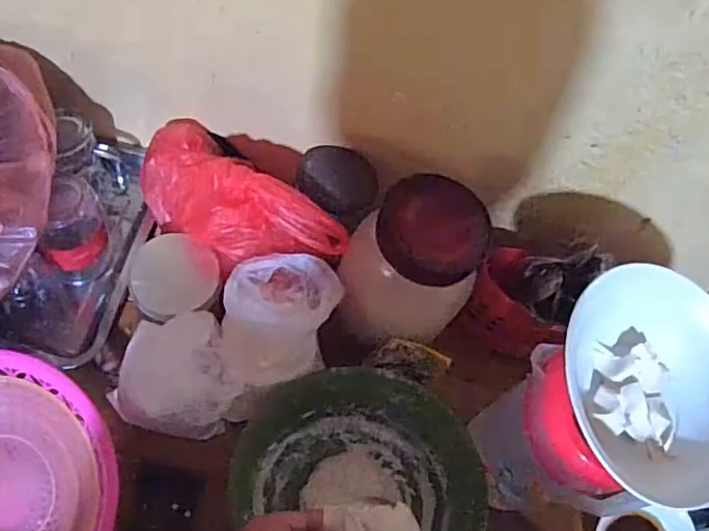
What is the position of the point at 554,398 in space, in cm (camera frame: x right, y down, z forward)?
(15.9, 10.2, 48.2)

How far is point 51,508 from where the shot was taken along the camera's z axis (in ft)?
1.767

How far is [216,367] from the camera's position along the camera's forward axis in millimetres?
573

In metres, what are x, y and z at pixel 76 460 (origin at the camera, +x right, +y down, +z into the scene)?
(-0.264, 0.176, 0.542)

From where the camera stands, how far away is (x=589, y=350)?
47.8cm

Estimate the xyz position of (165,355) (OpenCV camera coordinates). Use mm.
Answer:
(-166, 76, 541)

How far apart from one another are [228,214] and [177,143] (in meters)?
0.126

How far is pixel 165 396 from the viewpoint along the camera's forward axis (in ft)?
1.736

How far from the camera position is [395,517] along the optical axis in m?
0.445

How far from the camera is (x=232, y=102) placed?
2.147 feet

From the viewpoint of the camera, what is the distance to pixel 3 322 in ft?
2.088

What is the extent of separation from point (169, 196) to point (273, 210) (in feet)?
0.374

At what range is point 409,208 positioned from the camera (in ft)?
1.876

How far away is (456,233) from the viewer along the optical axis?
571mm
